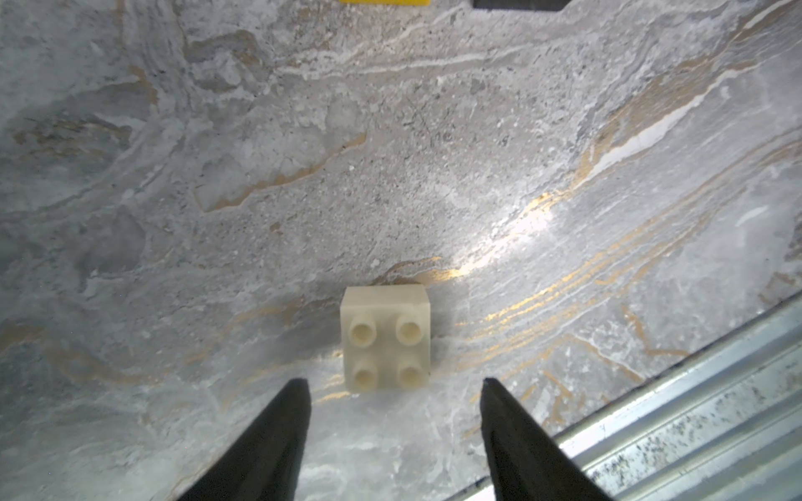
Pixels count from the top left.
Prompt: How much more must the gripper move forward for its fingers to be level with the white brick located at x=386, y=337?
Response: 0.6 in.

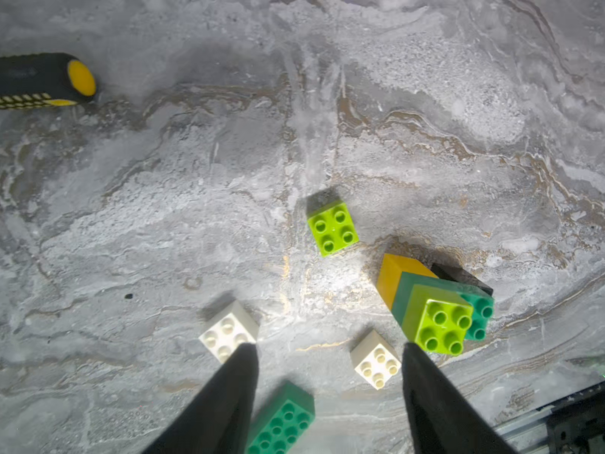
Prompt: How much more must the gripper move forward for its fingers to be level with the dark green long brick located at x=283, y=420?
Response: 2.4 in.

